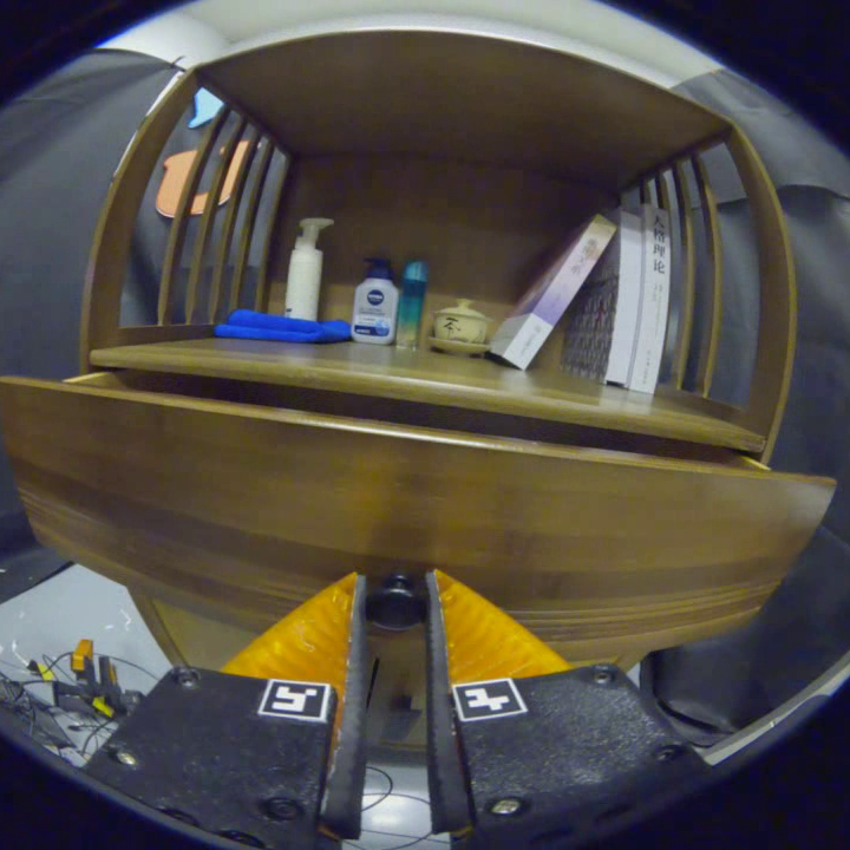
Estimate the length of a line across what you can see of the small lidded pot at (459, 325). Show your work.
Real span ≈ 7.3 cm
Opposite edges: (433, 323), (490, 332)
Span in pixels = √((490 - 433)² + (332 - 323)²) = 58 px
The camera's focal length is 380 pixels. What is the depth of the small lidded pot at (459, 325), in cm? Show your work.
Distance from the camera = focal length · real span / span in pixels = 380 · 7.3 / 58 = 47.8 cm
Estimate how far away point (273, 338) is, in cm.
39.9
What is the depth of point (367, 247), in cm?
50.2
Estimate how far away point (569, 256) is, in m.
0.339
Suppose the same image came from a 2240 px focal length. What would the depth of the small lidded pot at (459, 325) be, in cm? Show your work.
Distance from the camera = focal length · real span / span in pixels = 2240 · 7.3 / 58 = 281.9 cm
